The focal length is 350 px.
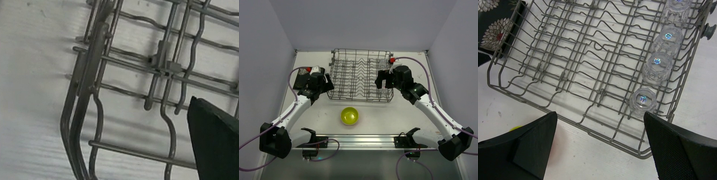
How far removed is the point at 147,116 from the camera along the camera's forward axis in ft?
0.95

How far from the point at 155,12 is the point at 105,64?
0.06m

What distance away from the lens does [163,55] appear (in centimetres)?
28.1

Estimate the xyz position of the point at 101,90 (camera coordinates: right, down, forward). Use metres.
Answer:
(-0.014, 0.000, 0.276)

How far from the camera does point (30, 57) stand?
26.1 cm

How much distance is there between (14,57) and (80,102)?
0.10 metres

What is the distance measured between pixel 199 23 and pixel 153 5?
0.143 ft

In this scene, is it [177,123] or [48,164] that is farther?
[177,123]

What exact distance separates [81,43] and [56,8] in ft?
0.11

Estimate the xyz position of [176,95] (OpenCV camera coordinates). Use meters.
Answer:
(0.047, 0.004, 0.292)

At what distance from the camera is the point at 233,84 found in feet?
1.00

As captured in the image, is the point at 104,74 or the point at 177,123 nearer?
the point at 104,74

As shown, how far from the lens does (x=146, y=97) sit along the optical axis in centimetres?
28.3

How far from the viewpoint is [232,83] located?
0.30m

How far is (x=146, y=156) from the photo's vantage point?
291 millimetres

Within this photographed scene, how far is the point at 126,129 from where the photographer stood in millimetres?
286

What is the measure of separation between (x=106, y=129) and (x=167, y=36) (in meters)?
0.09

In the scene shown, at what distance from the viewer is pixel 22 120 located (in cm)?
26.4

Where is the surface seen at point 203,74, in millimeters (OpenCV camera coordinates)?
(71, -14, 297)
